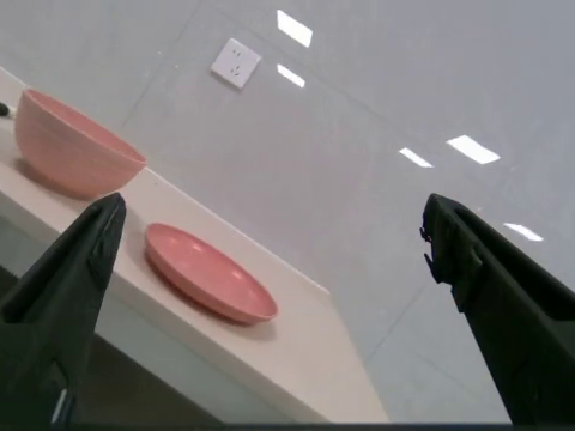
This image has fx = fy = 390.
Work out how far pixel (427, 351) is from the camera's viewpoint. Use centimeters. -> About 90.3 cm
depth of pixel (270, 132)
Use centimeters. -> About 87.8 cm
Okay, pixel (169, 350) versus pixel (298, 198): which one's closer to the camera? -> Pixel (169, 350)
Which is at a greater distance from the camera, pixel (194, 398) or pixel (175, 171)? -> Pixel (175, 171)
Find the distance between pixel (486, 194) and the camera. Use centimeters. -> About 88.5 cm
